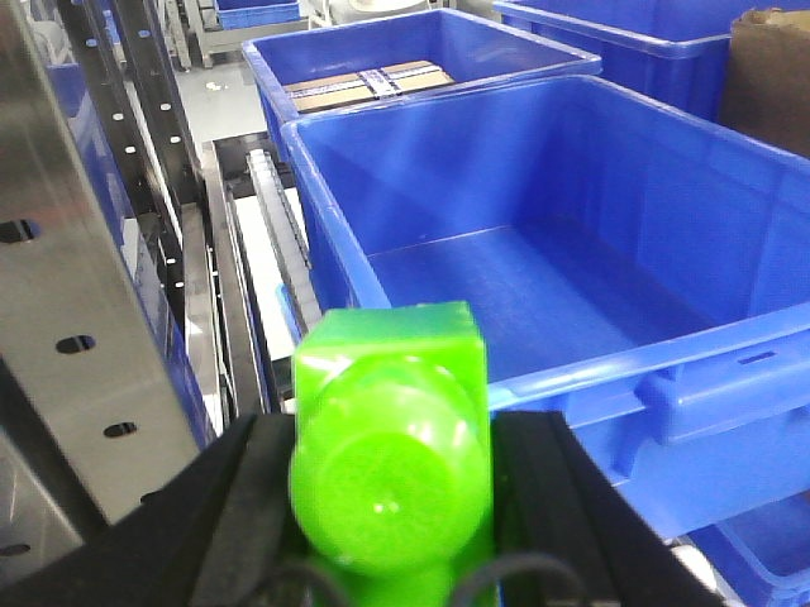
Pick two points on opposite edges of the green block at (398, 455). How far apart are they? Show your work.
Physical span ≈ 2.9 cm
Opposite edges: (291, 459), (491, 452)
Apparent span = √((491 - 291)² + (459 - 452)²) = 200 px
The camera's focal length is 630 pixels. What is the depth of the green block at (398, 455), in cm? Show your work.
Depth = focal length · physical span / apparent span = 630 · 2.9 / 200 = 9.1 cm
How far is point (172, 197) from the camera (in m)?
0.853
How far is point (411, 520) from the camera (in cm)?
8.6
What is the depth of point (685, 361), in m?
0.246
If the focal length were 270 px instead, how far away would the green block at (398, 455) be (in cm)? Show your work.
Depth = focal length · physical span / apparent span = 270 · 2.9 / 200 = 3.9 cm
